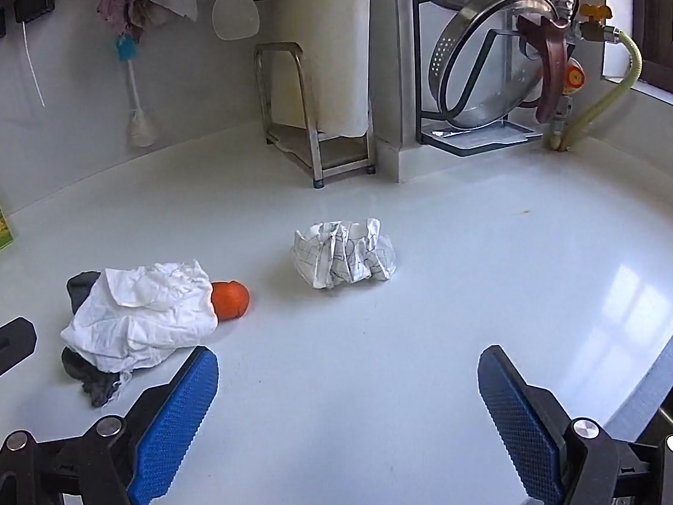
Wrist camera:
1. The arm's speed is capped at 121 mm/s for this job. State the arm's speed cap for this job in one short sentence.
The arm's speed is capped at 121 mm/s.
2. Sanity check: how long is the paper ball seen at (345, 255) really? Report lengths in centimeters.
7.6 centimetres
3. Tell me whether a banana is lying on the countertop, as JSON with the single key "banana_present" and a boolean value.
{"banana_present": false}
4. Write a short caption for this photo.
Open gripper over a pale kitchen counter
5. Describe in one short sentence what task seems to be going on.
A gripper seems to be getting ready to pick up or tidy items on a counter.
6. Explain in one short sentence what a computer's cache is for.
A cache keeps frequently used data close at hand so the computer can get it faster.
